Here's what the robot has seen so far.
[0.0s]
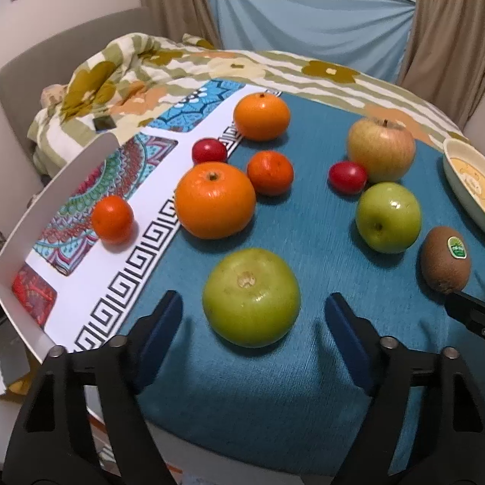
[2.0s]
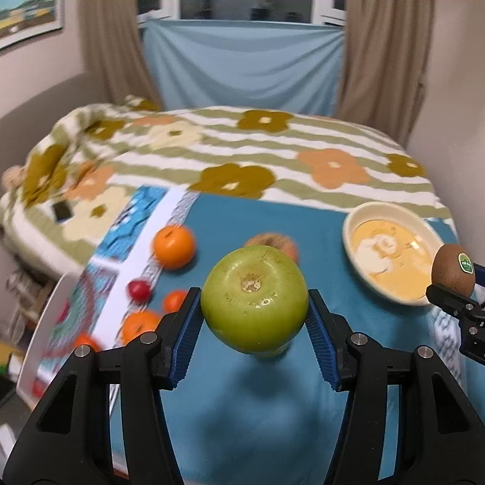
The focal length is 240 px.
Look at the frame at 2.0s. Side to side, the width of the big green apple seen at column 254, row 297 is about 2 inches.
